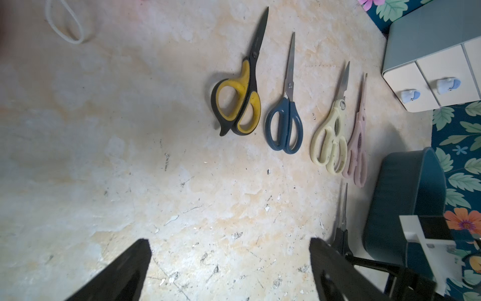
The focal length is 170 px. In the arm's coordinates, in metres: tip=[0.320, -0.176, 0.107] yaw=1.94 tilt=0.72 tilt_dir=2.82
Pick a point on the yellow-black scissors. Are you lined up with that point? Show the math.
Yellow-black scissors: at (242, 102)
Going straight down, the gripper lands at: (189, 208)
Offset right in the image: about 0.054 m
Offset up in the image: about 0.110 m
Image right, in the arm's axes = (cos(yaw), sin(yaw)) = (cos(1.94), sin(1.94)) = (-0.361, 0.933)
Image up, in the arm's axes = (-sin(yaw), cos(yaw)) = (-0.933, -0.361)
Move = offset right * image right + offset up * image up = 0.054 * (-0.361, 0.933) + 0.110 * (-0.933, -0.361) = (-0.122, 0.011) m
Goal = tip + move = (0.320, -0.176) + (-0.122, 0.011) = (0.198, -0.165) m
Length of the move = sqrt((-0.122)^2 + 0.011^2) = 0.122 m
Lined up (within 0.02 m)? 0.122 >= 0.02, so no
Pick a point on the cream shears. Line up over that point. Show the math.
Cream shears: at (330, 140)
Going straight down, the gripper lands at: (189, 208)
Offset right in the image: about 0.222 m
Offset up in the image: about 0.077 m
Image right, in the arm's axes = (cos(yaw), sin(yaw)) = (cos(1.94), sin(1.94)) = (-0.361, 0.933)
Image up, in the arm's axes = (-sin(yaw), cos(yaw)) = (-0.933, -0.361)
Move = offset right * image right + offset up * image up = 0.222 * (-0.361, 0.933) + 0.077 * (-0.933, -0.361) = (-0.152, 0.179) m
Goal = tip + move = (0.320, -0.176) + (-0.152, 0.179) = (0.168, 0.003) m
Length of the move = sqrt((-0.152)^2 + 0.179^2) = 0.235 m
Lined up to begin with (within 0.02 m)? 0.235 >= 0.02, so no
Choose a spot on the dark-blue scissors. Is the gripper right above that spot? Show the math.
Dark-blue scissors: at (285, 127)
Going straight down, the gripper lands at: (189, 208)
Offset right in the image: about 0.123 m
Offset up in the image: about 0.088 m
Image right, in the arm's axes = (cos(yaw), sin(yaw)) = (cos(1.94), sin(1.94)) = (-0.361, 0.933)
Image up, in the arm's axes = (-sin(yaw), cos(yaw)) = (-0.933, -0.361)
Move = offset right * image right + offset up * image up = 0.123 * (-0.361, 0.933) + 0.088 * (-0.933, -0.361) = (-0.127, 0.083) m
Goal = tip + move = (0.320, -0.176) + (-0.127, 0.083) = (0.193, -0.093) m
Length of the move = sqrt((-0.127)^2 + 0.083^2) = 0.152 m
Lined up (within 0.02 m)? 0.152 >= 0.02, so no
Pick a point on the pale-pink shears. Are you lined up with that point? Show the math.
Pale-pink shears: at (357, 145)
Going straight down, the gripper lands at: (189, 208)
Offset right in the image: about 0.323 m
Offset up in the image: about 0.075 m
Image right, in the arm's axes = (cos(yaw), sin(yaw)) = (cos(1.94), sin(1.94)) = (-0.361, 0.933)
Image up, in the arm's axes = (-sin(yaw), cos(yaw)) = (-0.933, -0.361)
Move = offset right * image right + offset up * image up = 0.323 * (-0.361, 0.933) + 0.075 * (-0.933, -0.361) = (-0.187, 0.274) m
Goal = tip + move = (0.320, -0.176) + (-0.187, 0.274) = (0.133, 0.098) m
Length of the move = sqrt((-0.187)^2 + 0.274^2) = 0.332 m
Lined up (within 0.02 m)? 0.332 >= 0.02, so no
